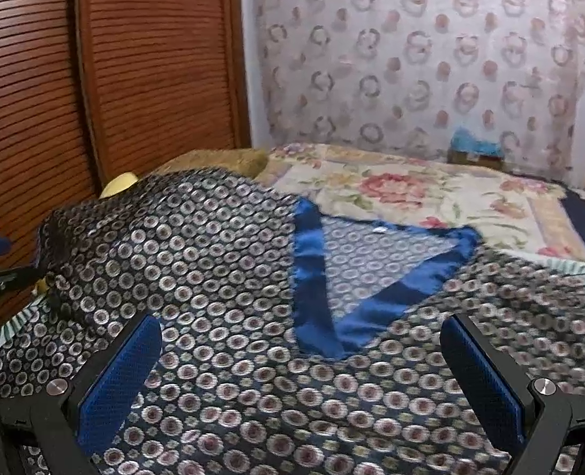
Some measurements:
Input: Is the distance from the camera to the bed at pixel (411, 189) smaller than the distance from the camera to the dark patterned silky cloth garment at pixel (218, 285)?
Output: no
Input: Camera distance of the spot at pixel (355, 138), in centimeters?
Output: 215.5 cm
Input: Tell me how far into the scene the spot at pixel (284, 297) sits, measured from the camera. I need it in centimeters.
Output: 31.5 cm
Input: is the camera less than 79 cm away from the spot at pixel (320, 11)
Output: no
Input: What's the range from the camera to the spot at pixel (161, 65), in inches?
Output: 36.7 in
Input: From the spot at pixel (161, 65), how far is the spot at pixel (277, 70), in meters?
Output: 1.416 m
